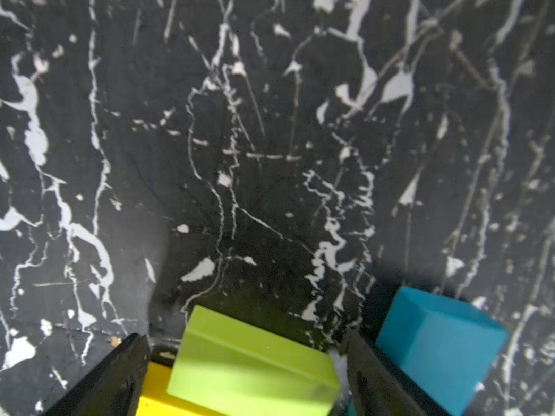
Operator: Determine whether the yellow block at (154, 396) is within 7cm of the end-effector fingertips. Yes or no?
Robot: yes
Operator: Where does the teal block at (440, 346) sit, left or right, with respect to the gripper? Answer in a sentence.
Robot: For alignment with the teal block at (440, 346), the direction of travel is right.
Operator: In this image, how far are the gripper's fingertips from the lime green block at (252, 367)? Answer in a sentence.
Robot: The lime green block at (252, 367) is located 1.0cm from the end effector's fingertips.
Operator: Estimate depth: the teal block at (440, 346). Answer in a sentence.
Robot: The image puts the teal block at (440, 346) at a depth of 7.4cm.
